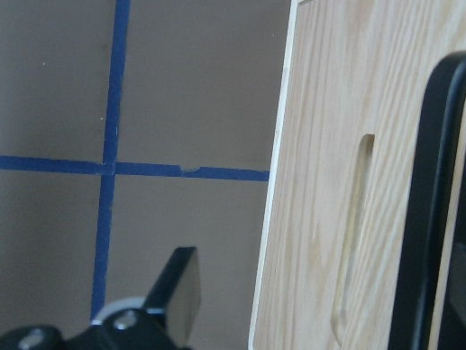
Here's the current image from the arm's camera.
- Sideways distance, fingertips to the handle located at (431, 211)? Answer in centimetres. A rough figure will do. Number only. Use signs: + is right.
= +3
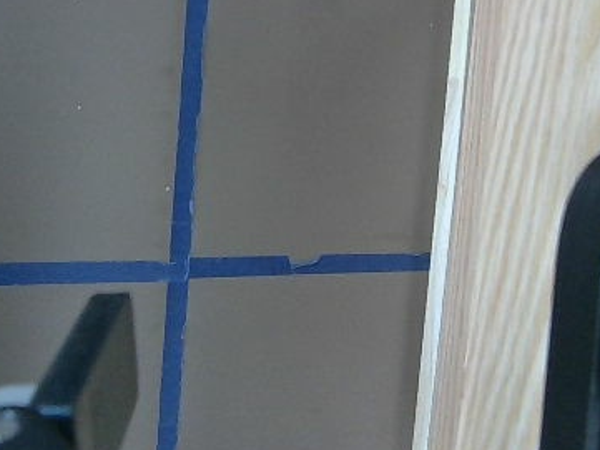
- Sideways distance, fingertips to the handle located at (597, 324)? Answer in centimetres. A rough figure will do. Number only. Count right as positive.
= +4
